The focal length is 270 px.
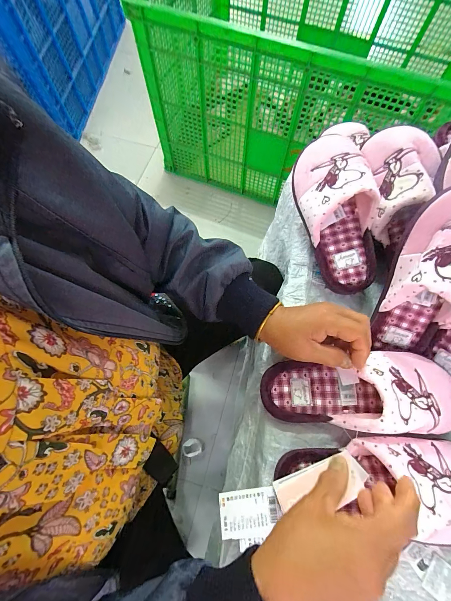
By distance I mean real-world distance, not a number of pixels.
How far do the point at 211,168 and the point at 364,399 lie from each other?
39.60 inches

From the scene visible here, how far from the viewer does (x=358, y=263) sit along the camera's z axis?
1.283ft

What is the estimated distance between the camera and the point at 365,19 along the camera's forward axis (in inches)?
43.41

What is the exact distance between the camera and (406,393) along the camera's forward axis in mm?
306

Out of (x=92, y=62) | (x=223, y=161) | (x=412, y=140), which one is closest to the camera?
(x=412, y=140)

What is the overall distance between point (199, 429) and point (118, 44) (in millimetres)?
1728

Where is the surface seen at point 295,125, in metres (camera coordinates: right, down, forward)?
(0.215, -0.527, 0.838)

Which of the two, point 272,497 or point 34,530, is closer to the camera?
point 34,530

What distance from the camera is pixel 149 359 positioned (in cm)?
27.8

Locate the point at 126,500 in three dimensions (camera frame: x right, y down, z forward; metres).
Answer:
(-0.089, 0.183, 0.242)

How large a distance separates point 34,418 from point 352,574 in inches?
9.56

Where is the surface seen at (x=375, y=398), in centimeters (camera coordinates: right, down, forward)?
(19.2, 12.6, 33.7)

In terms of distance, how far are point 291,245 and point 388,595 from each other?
1.520 ft

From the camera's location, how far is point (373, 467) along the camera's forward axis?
12.33 inches

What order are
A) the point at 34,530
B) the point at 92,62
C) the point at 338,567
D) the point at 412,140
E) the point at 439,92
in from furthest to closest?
the point at 92,62 > the point at 439,92 > the point at 412,140 > the point at 338,567 > the point at 34,530

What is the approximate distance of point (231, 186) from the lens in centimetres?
112.2

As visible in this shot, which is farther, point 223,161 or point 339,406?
point 223,161

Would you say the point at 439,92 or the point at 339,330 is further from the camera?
the point at 439,92

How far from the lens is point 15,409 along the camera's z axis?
0.150 metres

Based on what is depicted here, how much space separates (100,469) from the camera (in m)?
0.216

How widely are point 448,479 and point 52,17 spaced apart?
1635mm

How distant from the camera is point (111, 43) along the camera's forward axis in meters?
1.326

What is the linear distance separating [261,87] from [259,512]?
1.593m
